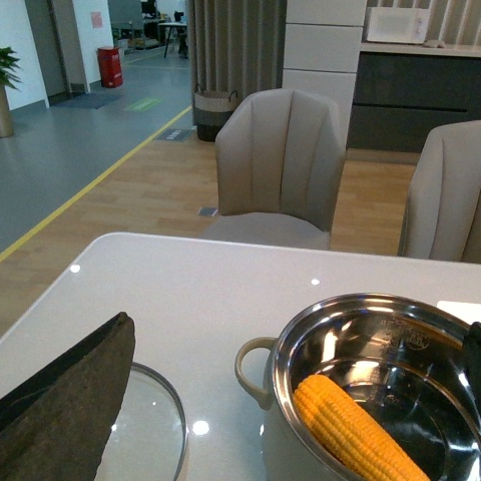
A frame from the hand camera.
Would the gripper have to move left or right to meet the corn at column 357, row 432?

Right.

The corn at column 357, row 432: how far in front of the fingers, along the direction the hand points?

14 cm.

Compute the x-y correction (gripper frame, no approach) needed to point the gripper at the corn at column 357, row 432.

Right by 7 cm, down by 24 cm.

